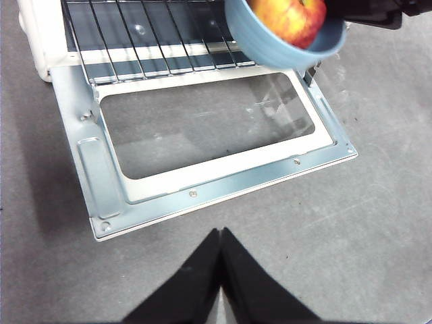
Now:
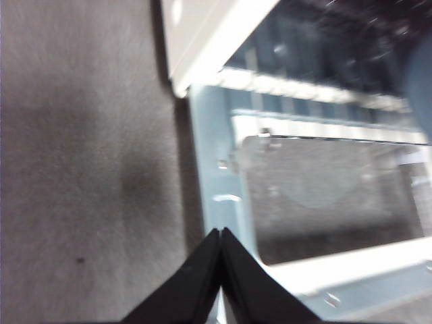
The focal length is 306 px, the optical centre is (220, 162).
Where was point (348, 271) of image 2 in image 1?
[210, 173]
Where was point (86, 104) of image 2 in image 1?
out of view
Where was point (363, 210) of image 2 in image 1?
[248, 135]
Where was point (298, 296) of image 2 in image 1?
[161, 195]
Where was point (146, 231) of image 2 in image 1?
[48, 183]
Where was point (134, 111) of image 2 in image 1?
[25, 104]
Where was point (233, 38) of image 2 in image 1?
[47, 26]
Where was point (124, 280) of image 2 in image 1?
[34, 218]
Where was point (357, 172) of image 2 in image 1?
[240, 108]
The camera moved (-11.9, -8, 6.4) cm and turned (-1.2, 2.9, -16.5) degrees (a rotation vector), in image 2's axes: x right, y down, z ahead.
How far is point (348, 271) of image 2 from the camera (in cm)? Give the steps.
In image 1: (210, 173)
Lens distortion: small
Without the rotation = (210, 173) rotated by (1.2, -2.9, 16.5) degrees = (193, 161)
Disparity in x = 193 - 348 = -155 px
Pixels from centre = 193 - 220 = -27 px
Depth = (focal length * move right - pixels from centre * move ahead) / disparity = (306 * (-11.9) - (-27) * 6.4) / (-155) = (-3641.4 - (-172.8)) / (-155) = -3468.6 / (-155) = 22.4 cm
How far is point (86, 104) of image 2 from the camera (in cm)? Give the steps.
In image 1: out of view, so can't triangulate
Estimated depth ≈ 21.5 cm
